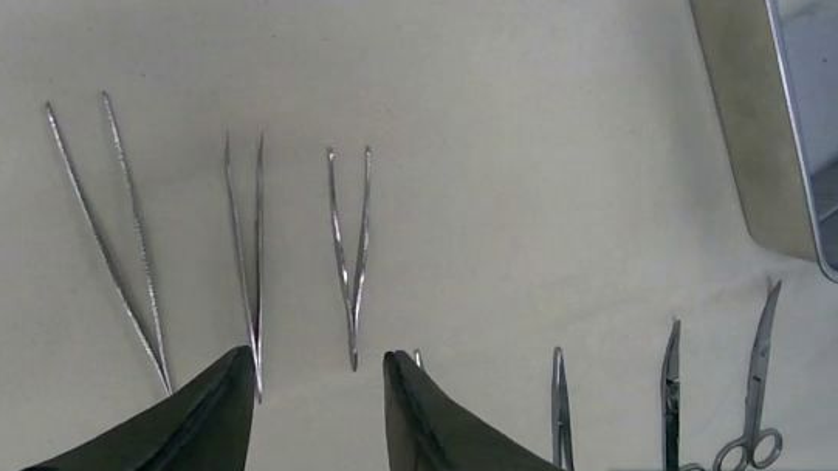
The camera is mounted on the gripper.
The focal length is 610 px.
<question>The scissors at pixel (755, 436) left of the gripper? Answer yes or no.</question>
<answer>no</answer>
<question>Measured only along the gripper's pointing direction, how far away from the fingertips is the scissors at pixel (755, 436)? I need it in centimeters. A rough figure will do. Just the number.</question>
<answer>9</answer>
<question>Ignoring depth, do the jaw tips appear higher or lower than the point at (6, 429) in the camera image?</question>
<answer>higher</answer>
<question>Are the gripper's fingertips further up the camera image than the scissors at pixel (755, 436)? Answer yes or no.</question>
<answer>yes</answer>
